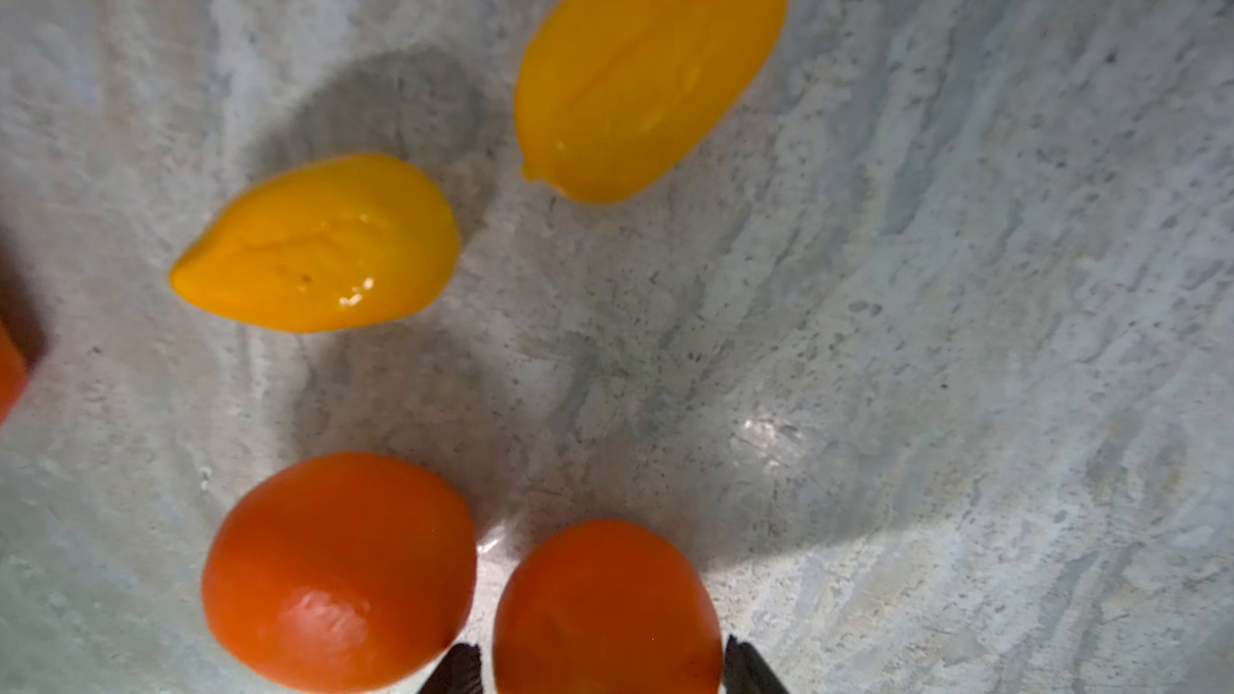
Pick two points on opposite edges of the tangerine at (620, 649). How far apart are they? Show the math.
Real size ≈ 4.0 cm
Opposite edges: (494, 649), (721, 649)
Size in the image = 721 - 494 = 227 px
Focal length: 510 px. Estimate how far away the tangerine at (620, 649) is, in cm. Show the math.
Depth = focal length × real size / size in the image = 510 × 4.0 / 227 = 9.0 cm
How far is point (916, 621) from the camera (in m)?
0.114
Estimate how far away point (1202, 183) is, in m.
0.080
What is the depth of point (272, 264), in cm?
6.7
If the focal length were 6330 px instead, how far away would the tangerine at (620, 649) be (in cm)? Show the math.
Depth = focal length × real size / size in the image = 6330 × 4.0 / 227 = 111.5 cm
